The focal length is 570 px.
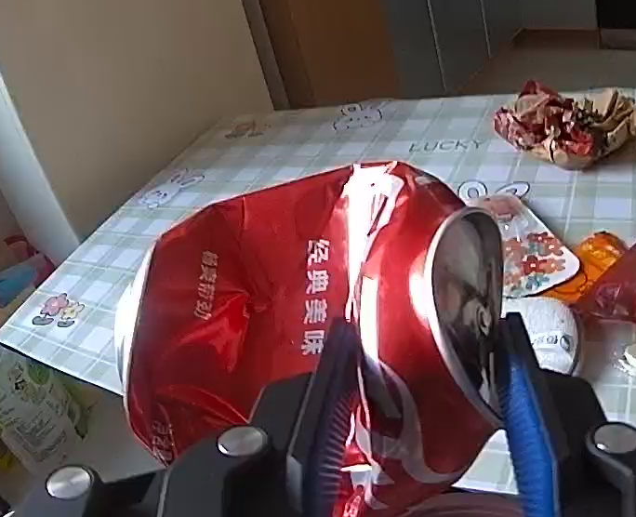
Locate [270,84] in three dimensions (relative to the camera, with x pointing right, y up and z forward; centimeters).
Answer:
(-10.2, 34.2, 110.3)

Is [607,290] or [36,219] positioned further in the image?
[36,219]

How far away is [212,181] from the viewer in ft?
2.53

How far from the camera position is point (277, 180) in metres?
0.71

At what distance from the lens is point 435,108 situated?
0.76 m

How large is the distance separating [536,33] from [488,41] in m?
0.39

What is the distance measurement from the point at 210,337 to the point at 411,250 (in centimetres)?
5.7

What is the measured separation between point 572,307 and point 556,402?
1.055ft

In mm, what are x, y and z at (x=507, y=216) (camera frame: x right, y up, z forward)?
(171, 37, 499)

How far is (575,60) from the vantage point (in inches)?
74.56

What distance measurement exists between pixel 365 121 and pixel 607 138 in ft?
1.19

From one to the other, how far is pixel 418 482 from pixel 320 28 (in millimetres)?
1079

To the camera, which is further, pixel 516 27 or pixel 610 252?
pixel 516 27

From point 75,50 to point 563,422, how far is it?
33.60 inches

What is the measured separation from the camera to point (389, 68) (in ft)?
4.14

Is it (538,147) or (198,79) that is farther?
(198,79)

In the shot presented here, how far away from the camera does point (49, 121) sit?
761 millimetres

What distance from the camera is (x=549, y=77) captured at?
184.0 centimetres

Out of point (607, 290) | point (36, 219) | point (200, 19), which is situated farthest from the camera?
point (36, 219)

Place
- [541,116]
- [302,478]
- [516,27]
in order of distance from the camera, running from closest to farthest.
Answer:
[302,478] → [541,116] → [516,27]

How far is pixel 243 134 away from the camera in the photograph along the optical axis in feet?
2.88

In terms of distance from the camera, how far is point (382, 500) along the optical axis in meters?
0.12

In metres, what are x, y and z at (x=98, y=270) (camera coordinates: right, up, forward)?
(-0.272, -0.020, 0.671)
